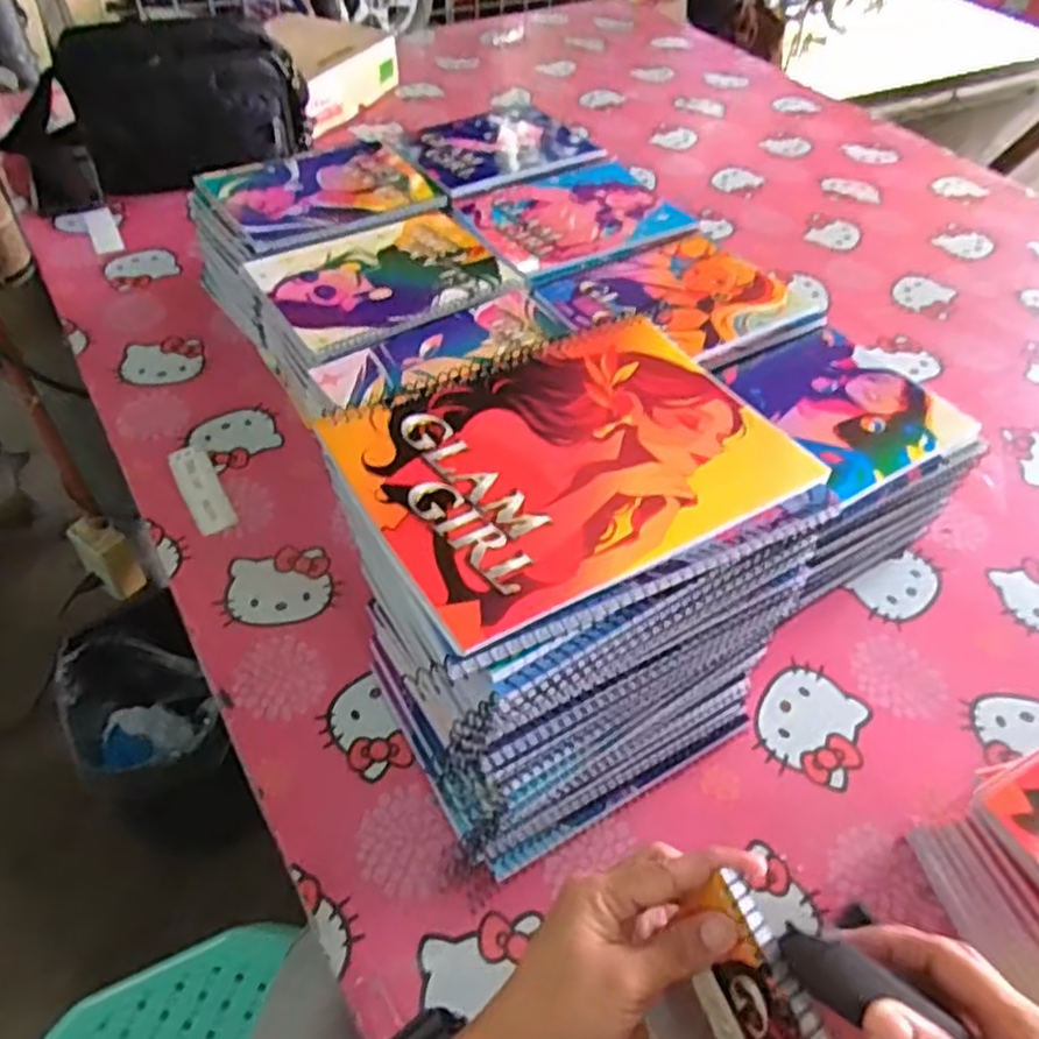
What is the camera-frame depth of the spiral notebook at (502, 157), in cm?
88.5
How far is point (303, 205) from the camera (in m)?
0.777
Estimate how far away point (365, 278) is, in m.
0.679
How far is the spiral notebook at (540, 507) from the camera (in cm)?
37.2
